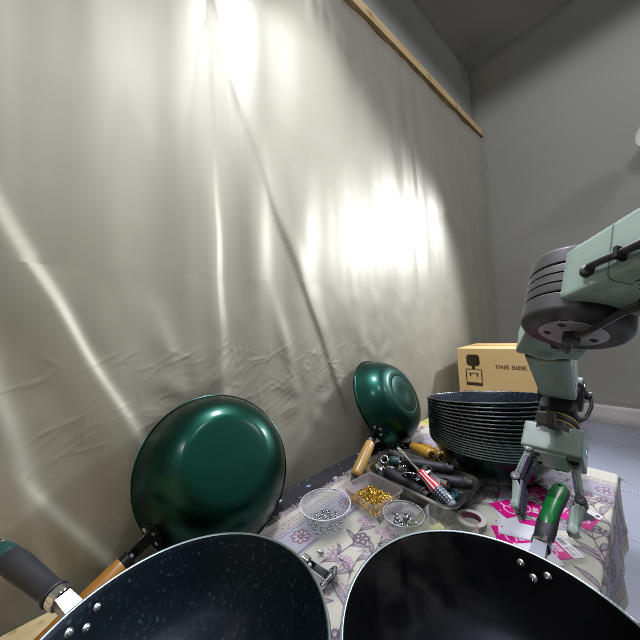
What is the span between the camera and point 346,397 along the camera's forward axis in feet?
3.270

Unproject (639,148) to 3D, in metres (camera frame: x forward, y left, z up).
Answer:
(1.470, -1.697, 0.911)

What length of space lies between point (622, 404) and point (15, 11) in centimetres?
268.6

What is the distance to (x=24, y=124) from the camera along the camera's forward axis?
50.8cm

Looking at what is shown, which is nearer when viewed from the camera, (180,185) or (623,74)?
(180,185)

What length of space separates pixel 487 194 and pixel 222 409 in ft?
7.578

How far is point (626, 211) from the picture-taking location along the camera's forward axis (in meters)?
1.512

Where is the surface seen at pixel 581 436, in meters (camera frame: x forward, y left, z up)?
(0.467, -0.441, -0.196)

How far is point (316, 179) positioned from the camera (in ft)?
3.176

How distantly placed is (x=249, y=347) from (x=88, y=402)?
0.354m

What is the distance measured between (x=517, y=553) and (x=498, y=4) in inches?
104.66

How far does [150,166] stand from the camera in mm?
641

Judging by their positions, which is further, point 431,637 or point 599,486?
point 599,486

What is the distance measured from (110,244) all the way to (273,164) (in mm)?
521

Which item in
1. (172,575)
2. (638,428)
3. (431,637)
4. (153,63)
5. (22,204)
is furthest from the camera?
(638,428)

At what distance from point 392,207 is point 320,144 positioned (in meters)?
0.439

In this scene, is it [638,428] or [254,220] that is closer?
[254,220]

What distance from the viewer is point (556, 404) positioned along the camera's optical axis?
522 millimetres

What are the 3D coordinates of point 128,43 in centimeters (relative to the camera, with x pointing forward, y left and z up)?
(62.7, 43.4, 62.6)

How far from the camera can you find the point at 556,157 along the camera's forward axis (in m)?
1.727

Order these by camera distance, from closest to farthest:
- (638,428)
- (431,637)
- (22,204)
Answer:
(431,637) < (22,204) < (638,428)

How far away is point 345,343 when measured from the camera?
39.90 inches

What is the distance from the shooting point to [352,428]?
1.011m
